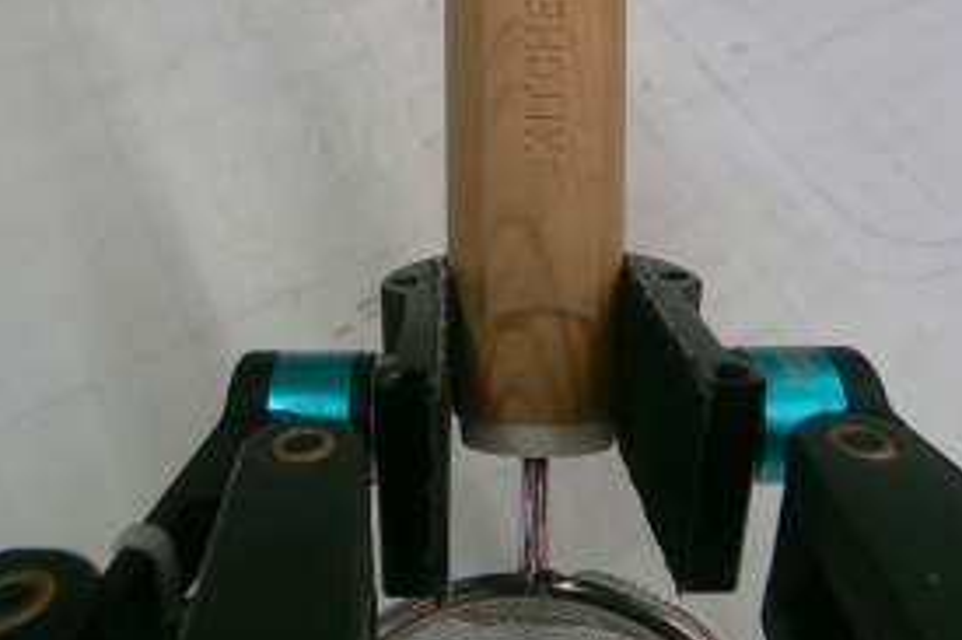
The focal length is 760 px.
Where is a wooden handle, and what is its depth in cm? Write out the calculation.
Pixel: (533, 1)
Edge pixels: (449, 166), (620, 166)
Size in pixels = 620 - 449 = 171 px
True size ≈ 2.2 cm
Depth = focal length * true size / size in pixels = 760 * 2.2 / 171 = 9.8 cm
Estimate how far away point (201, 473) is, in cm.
7.1
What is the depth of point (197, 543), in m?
0.068
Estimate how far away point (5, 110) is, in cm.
20.1
